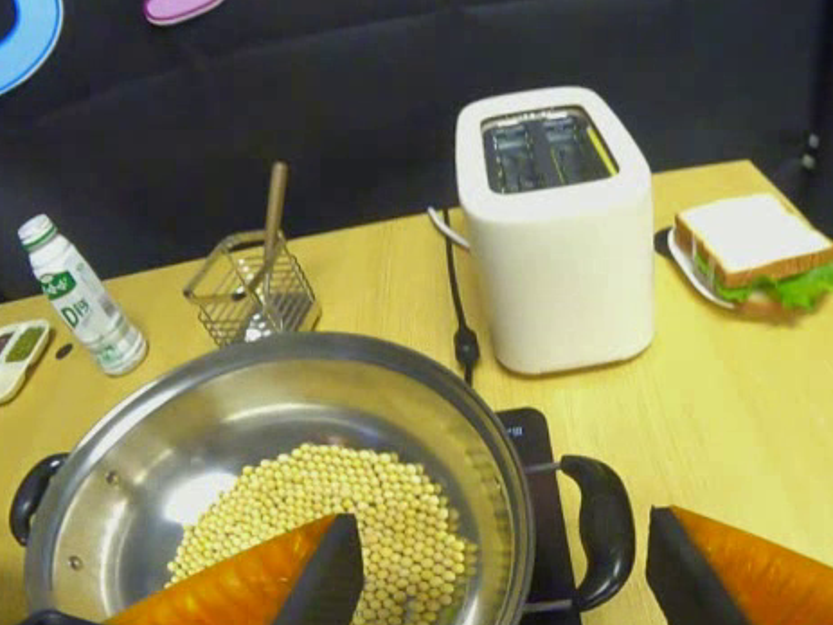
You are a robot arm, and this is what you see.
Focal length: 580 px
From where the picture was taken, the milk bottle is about 0.481 meters away.
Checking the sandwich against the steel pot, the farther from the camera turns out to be the sandwich.
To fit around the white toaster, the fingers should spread 0.121 meters.
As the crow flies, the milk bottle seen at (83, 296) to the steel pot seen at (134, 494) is 0.298 meters.
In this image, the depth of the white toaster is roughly 0.355 meters.
